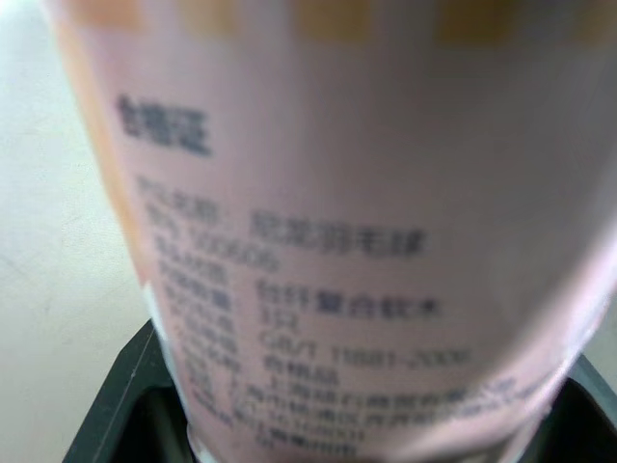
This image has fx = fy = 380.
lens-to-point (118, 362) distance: 6.6 centimeters
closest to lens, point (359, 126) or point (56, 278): Point (359, 126)
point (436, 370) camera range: 5.1 centimeters
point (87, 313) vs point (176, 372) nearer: Point (176, 372)
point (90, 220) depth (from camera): 12.0 centimeters
